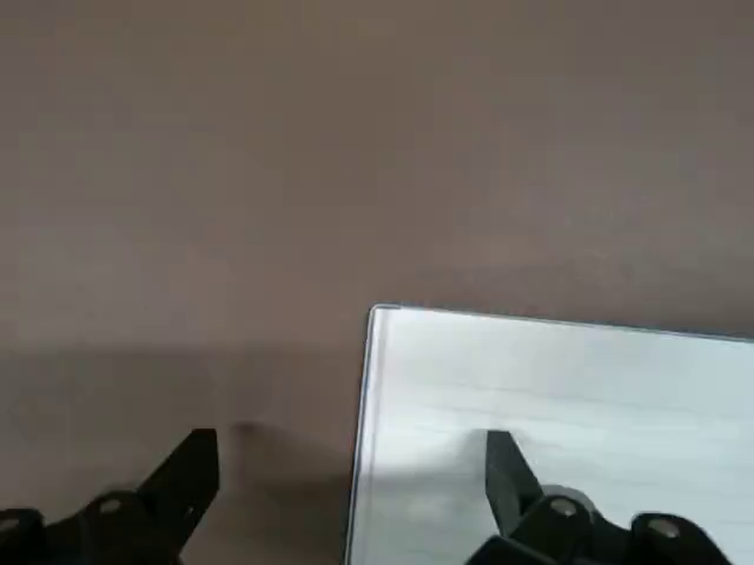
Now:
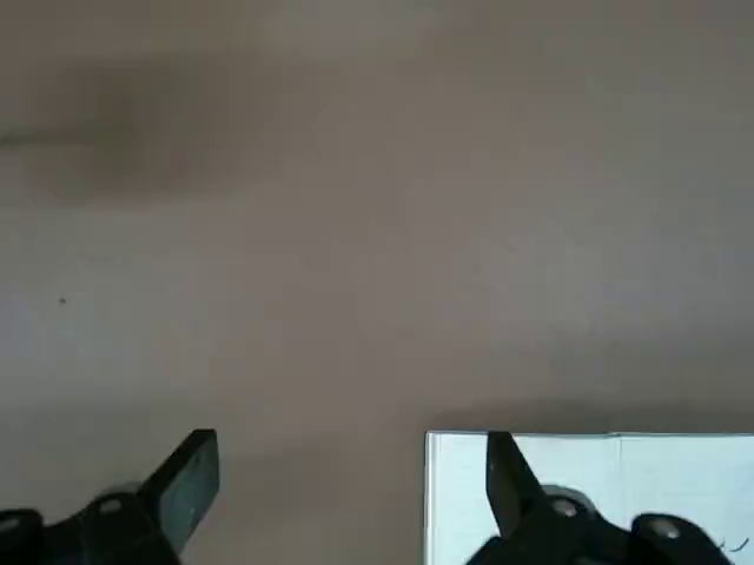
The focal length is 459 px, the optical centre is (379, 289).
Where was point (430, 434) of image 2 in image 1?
[377, 312]
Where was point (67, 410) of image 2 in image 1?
out of view
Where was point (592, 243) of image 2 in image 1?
out of view
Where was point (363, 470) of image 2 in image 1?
[233, 373]
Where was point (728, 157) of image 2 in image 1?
out of view
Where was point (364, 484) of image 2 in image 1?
[233, 402]
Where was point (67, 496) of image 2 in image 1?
out of view
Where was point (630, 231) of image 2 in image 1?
out of view
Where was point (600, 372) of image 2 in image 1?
out of view
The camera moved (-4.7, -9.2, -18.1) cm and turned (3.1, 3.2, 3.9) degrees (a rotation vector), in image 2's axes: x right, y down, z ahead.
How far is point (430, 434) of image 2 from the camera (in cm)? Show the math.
In image 1: (377, 312)
Lens distortion: small
With the camera's turn undone = (377, 312) rotated by (-3.1, -3.2, -3.9) degrees = (354, 338)
Disparity in y = 338 - 434 = -96 px
Pixels from centre = 338 - 289 = 49 px
Depth = (focal length * move down - pixels from centre * move ahead) / disparity = (459 * (-9.2) - 49 * (-18.1)) / (-96) = (-4222.8 - (-886.9)) / (-96) = -3335.9 / (-96) = 34.7 cm
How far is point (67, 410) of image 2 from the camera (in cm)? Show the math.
In image 1: out of view, so can't triangulate
Depth by eye ~ 33.4 cm
